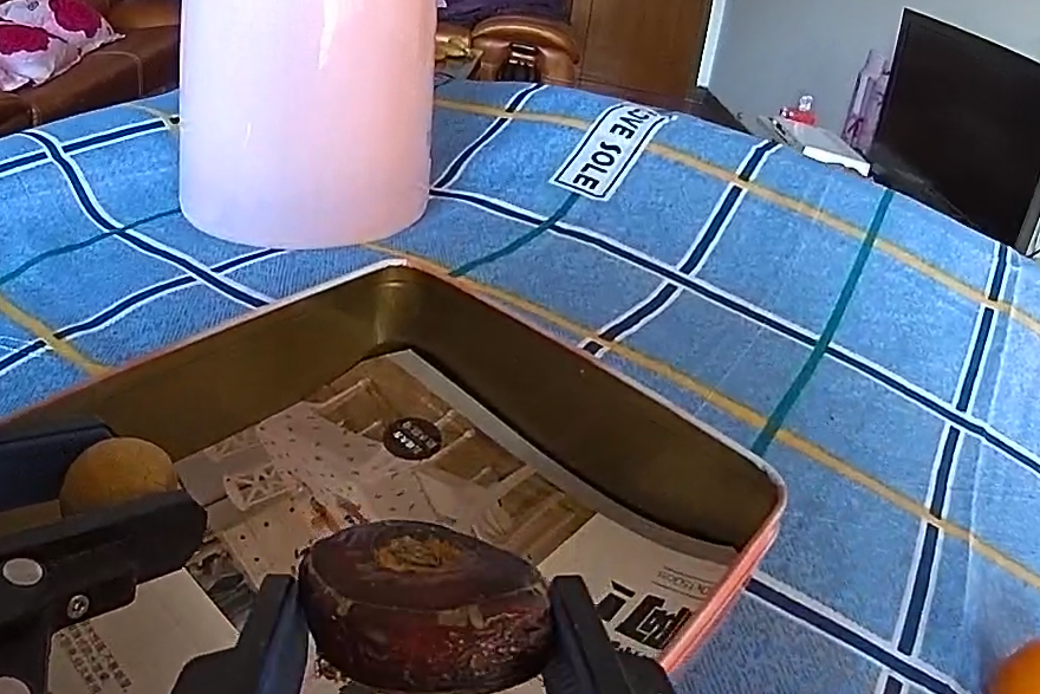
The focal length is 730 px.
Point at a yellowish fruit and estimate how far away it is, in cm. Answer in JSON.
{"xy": [117, 475], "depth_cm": 14.4}
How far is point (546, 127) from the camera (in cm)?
41.1
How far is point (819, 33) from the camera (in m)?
2.38
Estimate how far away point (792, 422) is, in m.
0.26
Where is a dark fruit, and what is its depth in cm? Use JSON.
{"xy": [424, 623], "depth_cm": 9.8}
